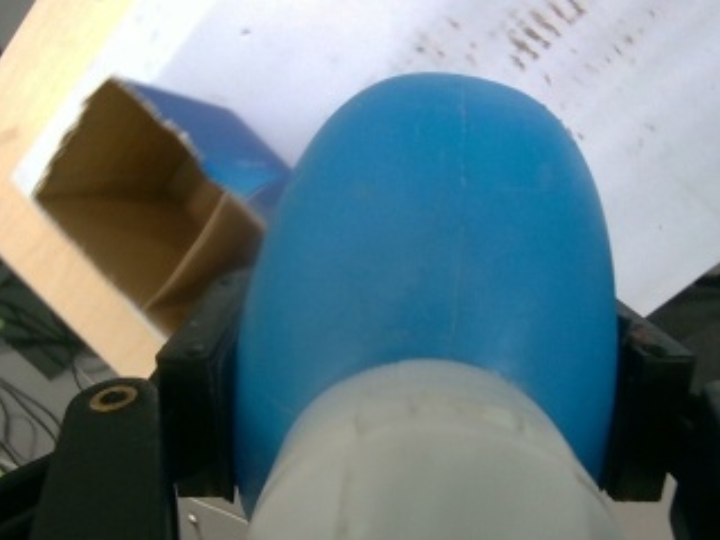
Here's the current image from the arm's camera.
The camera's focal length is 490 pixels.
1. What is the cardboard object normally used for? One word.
Packaging
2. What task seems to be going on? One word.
Grasping
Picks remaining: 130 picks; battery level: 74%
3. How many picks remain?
There are 130 picks remaining.
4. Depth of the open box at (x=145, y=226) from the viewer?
Roughly 0.378m
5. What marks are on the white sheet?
The white sheet has scattered brown smudges on it.
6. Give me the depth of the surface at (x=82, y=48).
Roughly 0.457m
